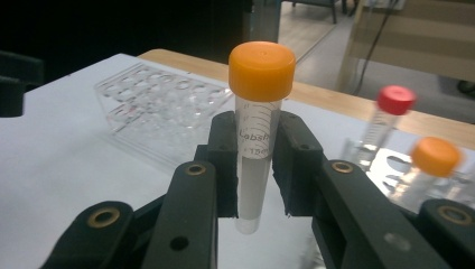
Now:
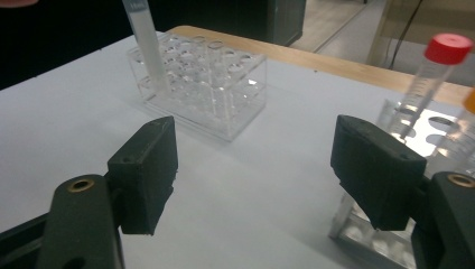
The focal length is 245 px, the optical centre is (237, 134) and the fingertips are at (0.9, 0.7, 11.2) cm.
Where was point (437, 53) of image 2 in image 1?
[387, 104]
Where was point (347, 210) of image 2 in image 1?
[312, 252]
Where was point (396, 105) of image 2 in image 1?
[355, 145]
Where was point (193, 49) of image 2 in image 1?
[163, 83]
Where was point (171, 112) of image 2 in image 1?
[141, 144]
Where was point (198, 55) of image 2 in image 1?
[168, 90]
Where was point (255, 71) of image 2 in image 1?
[225, 106]
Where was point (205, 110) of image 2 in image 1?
[175, 145]
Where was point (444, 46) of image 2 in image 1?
[391, 99]
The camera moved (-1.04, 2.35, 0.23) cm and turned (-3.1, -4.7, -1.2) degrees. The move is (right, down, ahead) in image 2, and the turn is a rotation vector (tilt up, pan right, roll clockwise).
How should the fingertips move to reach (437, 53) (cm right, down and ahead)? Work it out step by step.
Same point in image 1: (387, 104)
Lens distortion: small
Without the rotation = (387, 104) rotated by (3.1, 4.7, 1.2) degrees = (418, 92)
Parallax in y = 92 - 53 = 39 px
Pixels from centre = 92 - 134 = -42 px
Depth = (focal length * move down - pixels from centre * move ahead) / parallax = (245 * 2.35 - (-42) * 0.23) / 39 = (575.75 - (-9.66)) / 39 = 585.41 / 39 = 15.0 cm
Right of the camera ~ 12.4 cm
Down from the camera ~ -5.0 cm
Offset = (right, down, depth) - fingertips = (12.4, -5.0, 15.0) - (0.9, 0.7, 11.2) = (11.5, -5.7, 3.8) cm
Between the fingers? no
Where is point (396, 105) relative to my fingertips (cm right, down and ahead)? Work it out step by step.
Same point in image 1: (355, 145)
Lens distortion: small
Without the rotation = (355, 145) rotated by (3.1, 4.7, 1.2) degrees = (381, 135)
Parallax in y = 135 - 105 = 30 px
Pixels from centre = 135 - 134 = 1 px
Depth = (focal length * move down - pixels from centre * move ahead) / parallax = (245 * 2.35 - 1 * 0.23) / 30 = (575.75 - 0.23) / 30 = 575.52 / 30 = 19.2 cm
Right of the camera = (x - centre x) * depth / focal length = (396 - 237) * 19.2 / 245 = 12.5 cm
Down from the camera = (y - centre y) * depth / focal length = (105 - 134) * 19.2 / 245 = -2.3 cm
Offset = (right, down, depth) - fingertips = (12.5, -2.3, 19.2) - (0.9, 0.7, 11.2) = (11.6, -3.0, 8.0) cm
Between the fingers? no
